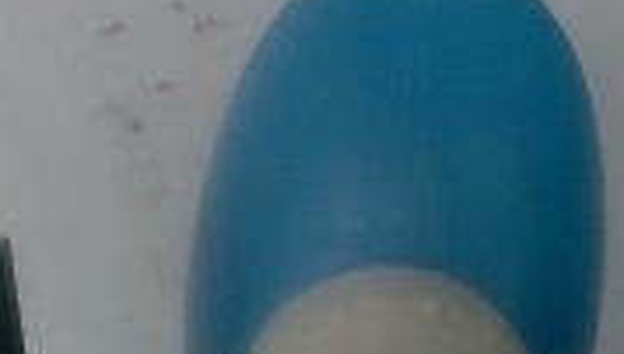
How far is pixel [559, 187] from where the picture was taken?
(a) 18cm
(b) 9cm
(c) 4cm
b
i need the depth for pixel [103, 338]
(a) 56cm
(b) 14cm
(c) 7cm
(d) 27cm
d
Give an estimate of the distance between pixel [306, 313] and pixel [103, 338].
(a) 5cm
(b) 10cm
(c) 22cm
c
